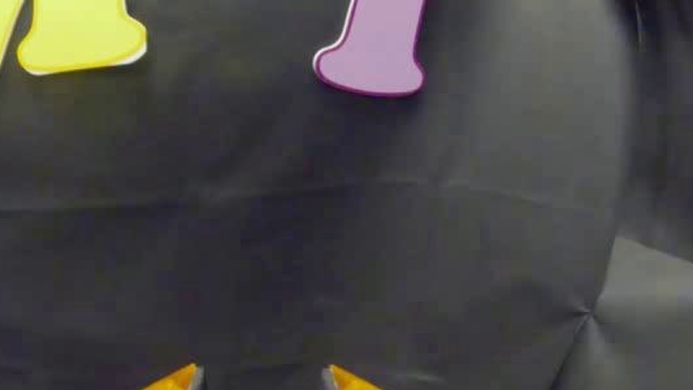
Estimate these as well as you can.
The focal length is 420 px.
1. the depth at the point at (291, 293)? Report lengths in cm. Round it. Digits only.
43
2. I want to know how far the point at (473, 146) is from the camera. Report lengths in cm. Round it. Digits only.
42
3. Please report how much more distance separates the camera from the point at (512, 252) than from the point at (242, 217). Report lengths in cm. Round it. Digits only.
8
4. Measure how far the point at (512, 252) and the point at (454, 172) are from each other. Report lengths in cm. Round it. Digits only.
14
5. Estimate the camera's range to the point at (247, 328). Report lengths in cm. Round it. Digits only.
43
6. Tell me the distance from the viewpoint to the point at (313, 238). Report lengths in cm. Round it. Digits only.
41
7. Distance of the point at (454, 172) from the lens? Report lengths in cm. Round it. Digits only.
42
